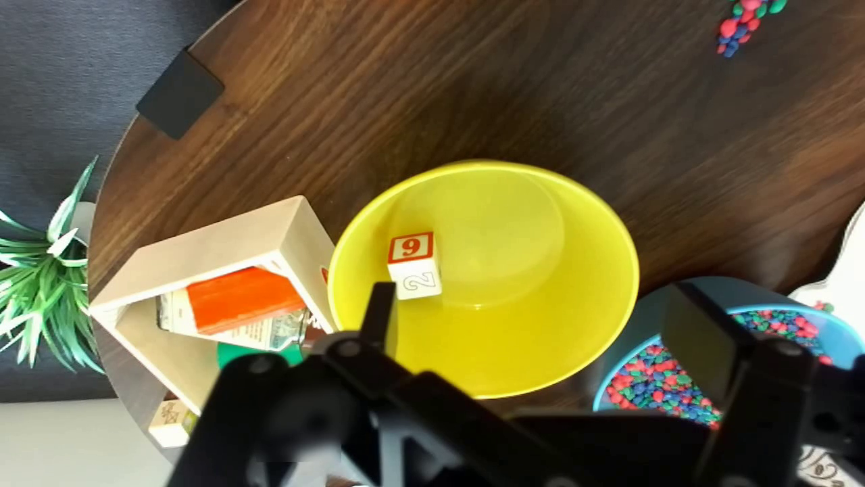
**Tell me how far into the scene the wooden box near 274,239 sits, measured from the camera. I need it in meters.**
around 0.283 meters

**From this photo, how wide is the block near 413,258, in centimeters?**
around 3.1 centimeters

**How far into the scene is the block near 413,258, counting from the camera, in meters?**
around 0.307 meters

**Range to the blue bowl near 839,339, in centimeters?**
around 31.8 centimeters

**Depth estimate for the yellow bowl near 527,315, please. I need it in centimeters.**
around 35.5 centimeters

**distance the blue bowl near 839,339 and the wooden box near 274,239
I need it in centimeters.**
around 35.8 centimeters

